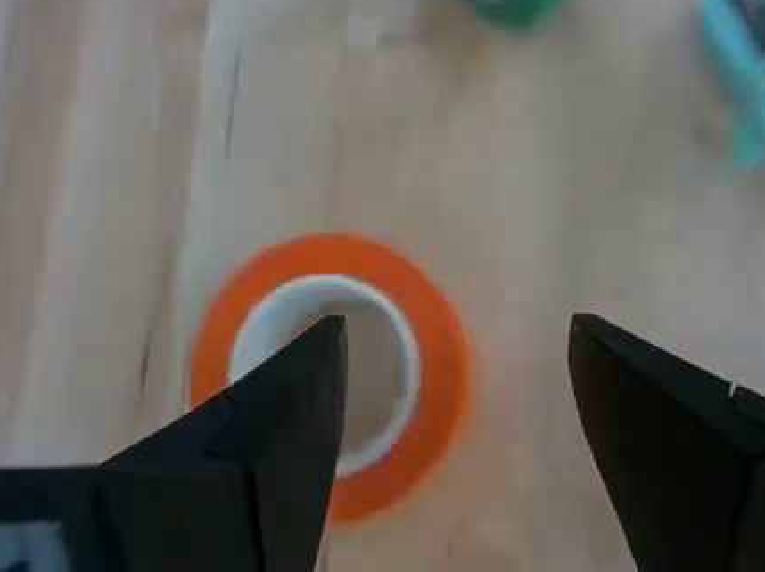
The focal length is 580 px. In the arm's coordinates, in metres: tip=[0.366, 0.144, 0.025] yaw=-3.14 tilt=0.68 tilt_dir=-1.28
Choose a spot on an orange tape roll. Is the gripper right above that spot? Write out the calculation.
Orange tape roll: pixel (321, 269)
Going straight down, the gripper lands at: (491, 365)
Error right in the image: about -0.035 m
Error up in the image: about 0.019 m
Image right, in the arm's axes = (cos(yaw), sin(yaw)) = (cos(-3.14), sin(-3.14)) = (-1.000, -0.002)
Image up, in the arm's axes = (-sin(yaw), cos(yaw)) = (0.002, -1.000)
Move = error right * image right + error up * image up = -0.035 * (-1.000, -0.002) + 0.019 * (0.002, -1.000) = (0.035, -0.019) m
New position = tip + move = (0.366, 0.144) + (0.035, -0.019) = (0.401, 0.125) m
Distance to move = sqrt(0.035^2 + (-0.019)^2) = 0.040 m
Lined up (within 0.02 m)? 0.040 >= 0.02, so no
